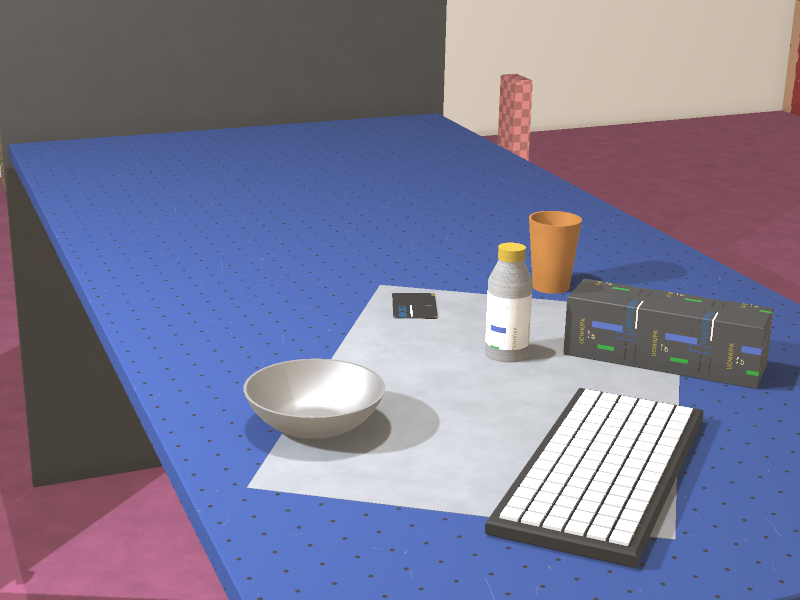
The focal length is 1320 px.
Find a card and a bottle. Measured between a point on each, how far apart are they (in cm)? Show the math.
Card: pixel (414, 306), depth ≈ 162.5 cm
Bottle: pixel (509, 306), depth ≈ 144.6 cm
Gap across the image ≈ 10.2 cm
Depth gap = 162.5 − 144.6 = 17.9 cm
Total distance = √(gap across the image² + depth gap²) = √(10.2² + 17.9²) = 20.6 cm
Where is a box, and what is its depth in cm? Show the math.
Position in the image: (668, 332)
Edges: (566, 317), (768, 349)
Size in the image = √((768 − 566)² + (349 − 317)²) = 205 px
True size ≈ 22.1 cm
Depth = focal length × true size / size in the image = 1320 × 22.1 / 205 = 142.3 cm
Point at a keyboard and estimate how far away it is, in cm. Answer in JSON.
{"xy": [599, 477], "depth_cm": 118.7}
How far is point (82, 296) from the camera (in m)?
1.678
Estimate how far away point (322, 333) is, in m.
1.541
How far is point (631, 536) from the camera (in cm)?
109.2
